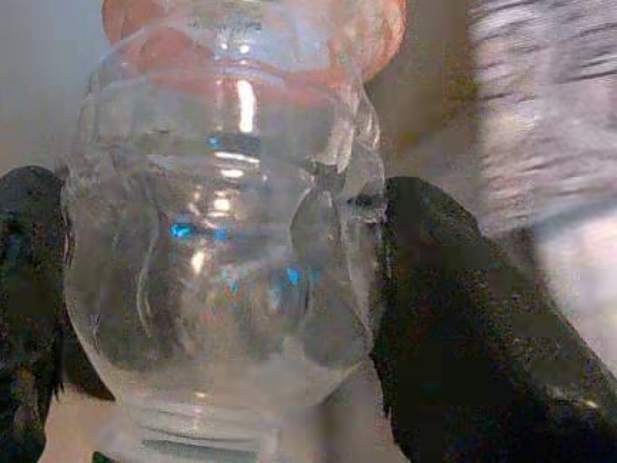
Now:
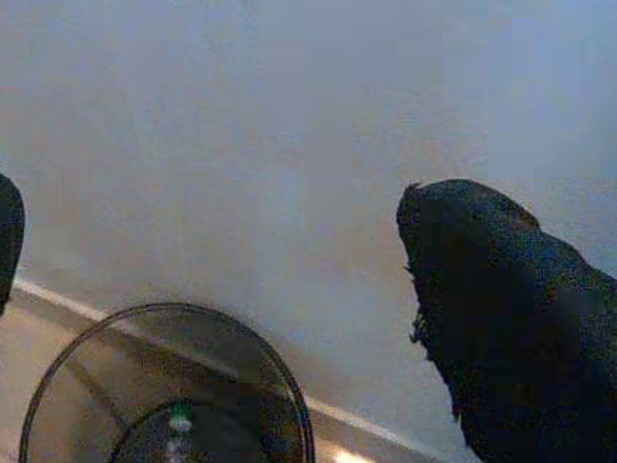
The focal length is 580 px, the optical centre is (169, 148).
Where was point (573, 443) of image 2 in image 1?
on the gripper
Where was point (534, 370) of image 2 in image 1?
on the gripper
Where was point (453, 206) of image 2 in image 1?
on the gripper
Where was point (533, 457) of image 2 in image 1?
on the gripper
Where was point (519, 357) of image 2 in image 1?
on the gripper
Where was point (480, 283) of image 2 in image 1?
on the gripper
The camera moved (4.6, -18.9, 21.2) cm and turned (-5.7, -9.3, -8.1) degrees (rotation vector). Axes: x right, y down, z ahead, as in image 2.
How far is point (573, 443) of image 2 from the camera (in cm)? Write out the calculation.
Match in image 1: it moves with the camera, so can't triangulate
Depth: about 6.5 cm
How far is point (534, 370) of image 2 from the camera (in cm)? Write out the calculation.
Match in image 1: it moves with the camera, so can't triangulate
Depth: about 7.0 cm
